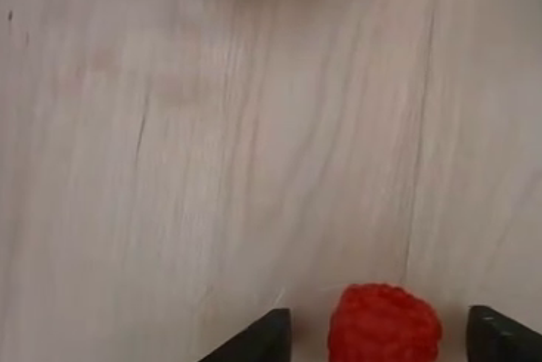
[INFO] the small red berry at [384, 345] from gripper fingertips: 0.014 metres
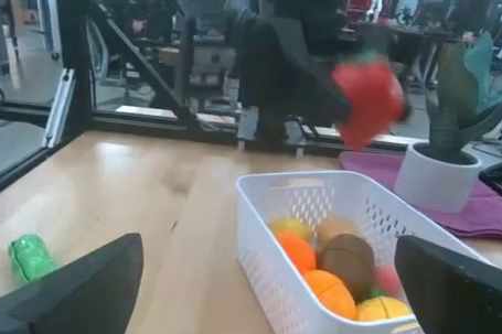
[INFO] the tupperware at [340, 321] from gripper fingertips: 0.125 metres
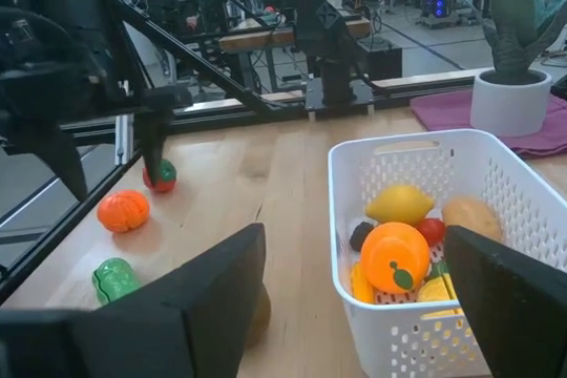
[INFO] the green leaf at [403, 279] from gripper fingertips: 0.158 metres
